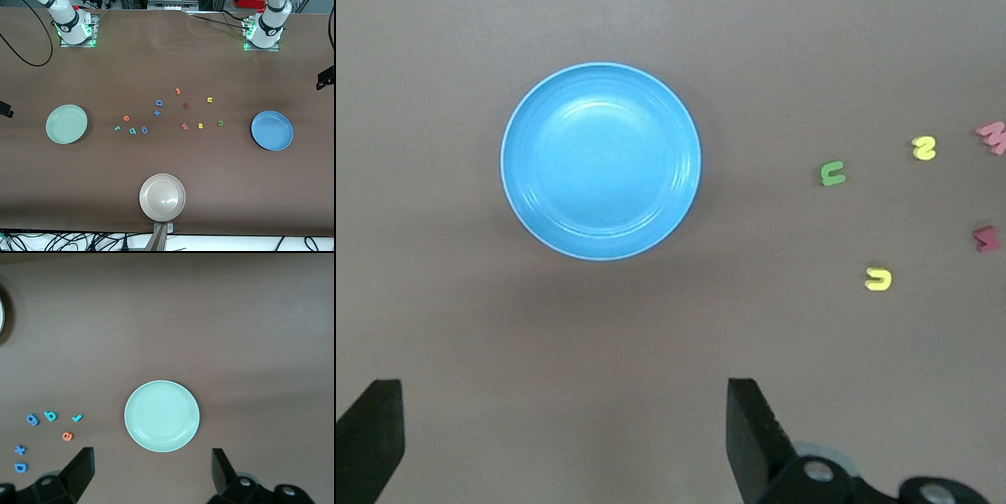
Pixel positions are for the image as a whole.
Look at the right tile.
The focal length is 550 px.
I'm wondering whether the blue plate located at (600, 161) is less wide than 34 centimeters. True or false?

True

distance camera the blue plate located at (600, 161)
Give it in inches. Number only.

22.2

